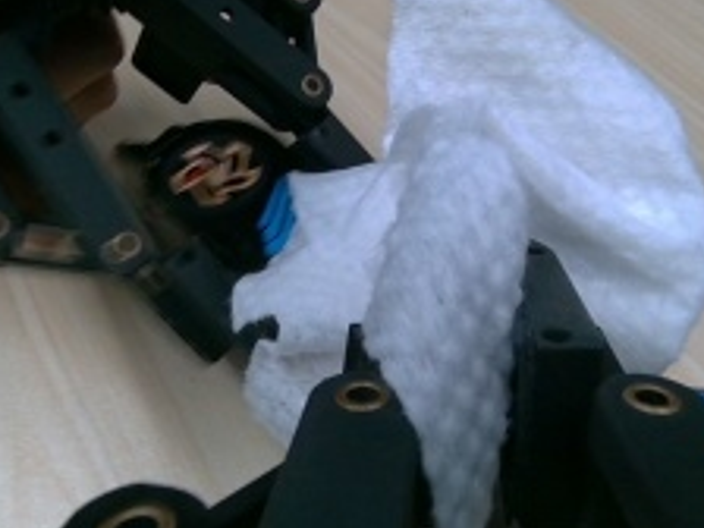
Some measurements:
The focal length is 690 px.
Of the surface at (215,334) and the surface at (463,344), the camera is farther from the surface at (215,334).
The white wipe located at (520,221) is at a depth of 88 millimeters.
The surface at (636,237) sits 94 millimeters from the camera.
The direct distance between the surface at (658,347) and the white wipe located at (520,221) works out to 34 millimeters.
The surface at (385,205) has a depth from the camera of 97 millimeters.
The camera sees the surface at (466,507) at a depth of 76 millimeters.
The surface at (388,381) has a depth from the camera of 73 millimeters.
